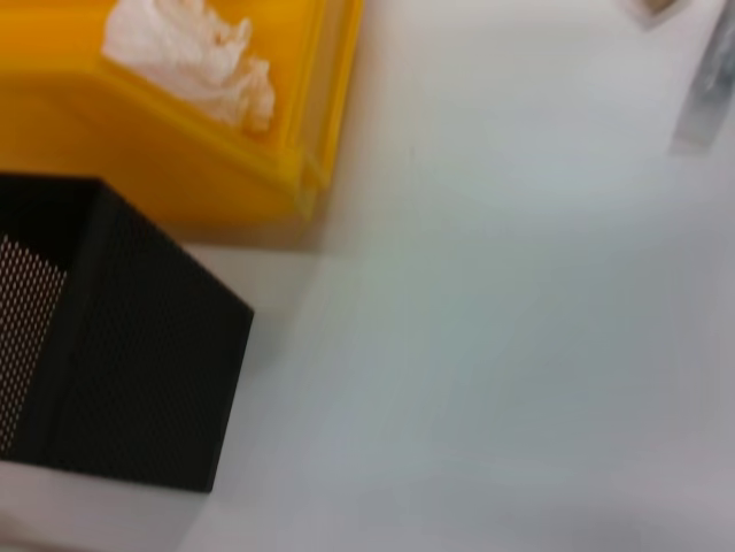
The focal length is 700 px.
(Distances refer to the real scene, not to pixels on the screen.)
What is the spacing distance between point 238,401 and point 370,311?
0.06 m

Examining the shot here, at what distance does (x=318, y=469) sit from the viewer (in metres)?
0.25

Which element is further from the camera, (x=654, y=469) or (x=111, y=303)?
(x=654, y=469)

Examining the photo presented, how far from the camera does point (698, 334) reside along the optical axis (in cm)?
23.8

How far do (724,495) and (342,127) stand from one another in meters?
0.20

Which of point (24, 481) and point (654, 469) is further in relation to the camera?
point (24, 481)

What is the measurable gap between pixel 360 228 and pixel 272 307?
0.05m

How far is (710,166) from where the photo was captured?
0.843 feet

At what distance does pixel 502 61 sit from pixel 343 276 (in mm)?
112

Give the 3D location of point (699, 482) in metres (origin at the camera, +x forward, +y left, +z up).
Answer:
(0.222, -0.107, -0.064)

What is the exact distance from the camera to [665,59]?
276 millimetres

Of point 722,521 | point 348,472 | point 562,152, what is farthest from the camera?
point 562,152

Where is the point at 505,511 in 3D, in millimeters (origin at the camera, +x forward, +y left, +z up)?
(232, -48, -76)

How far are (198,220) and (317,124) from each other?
2.80 inches

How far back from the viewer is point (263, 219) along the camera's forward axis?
0.27m

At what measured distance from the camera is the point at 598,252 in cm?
25.5

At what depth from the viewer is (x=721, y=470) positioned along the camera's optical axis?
222 millimetres

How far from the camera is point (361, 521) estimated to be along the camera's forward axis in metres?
0.24

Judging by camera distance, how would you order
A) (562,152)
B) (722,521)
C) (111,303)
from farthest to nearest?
1. (562,152)
2. (722,521)
3. (111,303)

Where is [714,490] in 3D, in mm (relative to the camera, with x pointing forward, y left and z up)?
(220, -111, -66)

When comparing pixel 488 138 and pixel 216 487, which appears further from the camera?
pixel 488 138

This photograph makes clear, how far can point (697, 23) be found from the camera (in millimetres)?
278
